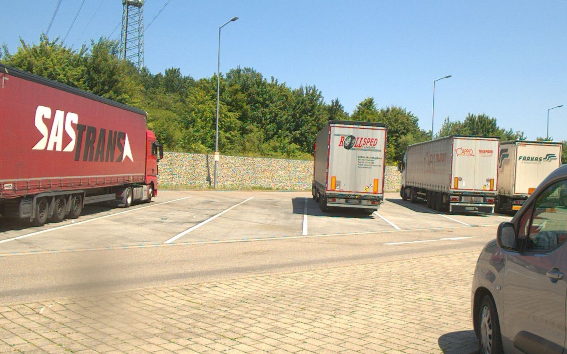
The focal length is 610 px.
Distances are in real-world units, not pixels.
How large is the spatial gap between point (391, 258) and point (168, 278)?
5098 mm

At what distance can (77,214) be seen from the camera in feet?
67.8

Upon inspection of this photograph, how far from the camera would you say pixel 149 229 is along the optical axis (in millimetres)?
18418

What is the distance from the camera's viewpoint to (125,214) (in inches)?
913

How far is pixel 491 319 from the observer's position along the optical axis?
5175mm

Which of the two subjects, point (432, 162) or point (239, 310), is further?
point (432, 162)

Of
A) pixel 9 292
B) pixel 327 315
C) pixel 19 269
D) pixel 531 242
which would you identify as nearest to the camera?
pixel 531 242

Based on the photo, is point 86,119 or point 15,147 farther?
point 86,119

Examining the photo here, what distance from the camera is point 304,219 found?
80.2ft

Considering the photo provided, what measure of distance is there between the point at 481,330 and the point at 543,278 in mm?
1575

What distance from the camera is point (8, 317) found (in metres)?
6.19

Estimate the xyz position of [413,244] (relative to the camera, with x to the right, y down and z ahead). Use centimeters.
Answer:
(338, 168, 1577)

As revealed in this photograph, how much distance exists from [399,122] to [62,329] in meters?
66.9

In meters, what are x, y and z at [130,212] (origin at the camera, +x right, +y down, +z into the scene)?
(-5.89, 1.32, 24.04)

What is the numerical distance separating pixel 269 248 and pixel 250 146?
38.9 meters

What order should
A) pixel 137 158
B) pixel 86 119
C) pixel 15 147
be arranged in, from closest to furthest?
pixel 15 147
pixel 86 119
pixel 137 158

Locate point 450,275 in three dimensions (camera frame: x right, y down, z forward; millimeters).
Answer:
(2653, 1502, 9597)

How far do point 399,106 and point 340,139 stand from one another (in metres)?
49.9

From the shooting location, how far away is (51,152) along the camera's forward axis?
18307 millimetres

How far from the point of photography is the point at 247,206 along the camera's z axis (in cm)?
3064

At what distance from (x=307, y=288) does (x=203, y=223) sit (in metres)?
13.2

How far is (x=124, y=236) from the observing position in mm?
16646

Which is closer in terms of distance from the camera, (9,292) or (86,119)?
(9,292)
